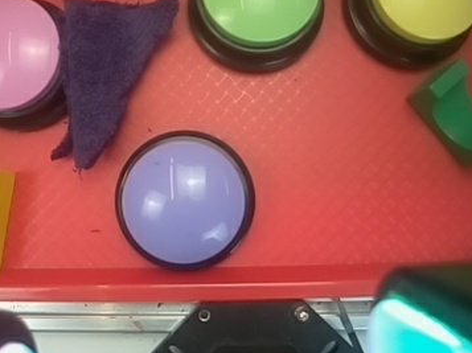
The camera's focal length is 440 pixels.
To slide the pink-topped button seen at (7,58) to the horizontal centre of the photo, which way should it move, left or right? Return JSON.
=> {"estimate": "right"}
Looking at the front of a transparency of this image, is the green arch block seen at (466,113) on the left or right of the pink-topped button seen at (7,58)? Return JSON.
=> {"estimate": "right"}
